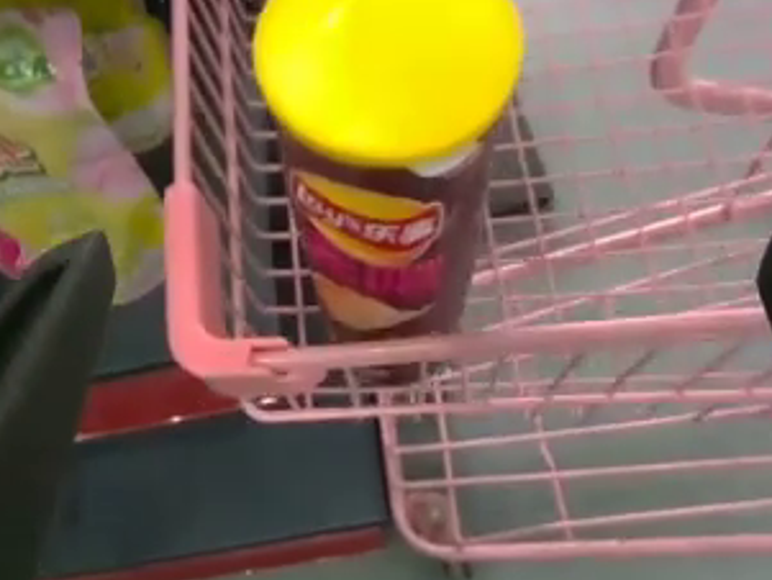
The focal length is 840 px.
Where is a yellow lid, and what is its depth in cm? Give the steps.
Position in the image: (388, 29)
Edges: (255, 52), (521, 52)
Size in pixels = 521 - 255 = 266 px
Real size ≈ 6.9 cm
Distance = focal length × real size / size in pixels = 840 × 6.9 / 266 = 21.8 cm
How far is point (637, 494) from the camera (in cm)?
90.7
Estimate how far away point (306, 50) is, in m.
0.219
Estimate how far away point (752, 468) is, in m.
0.912
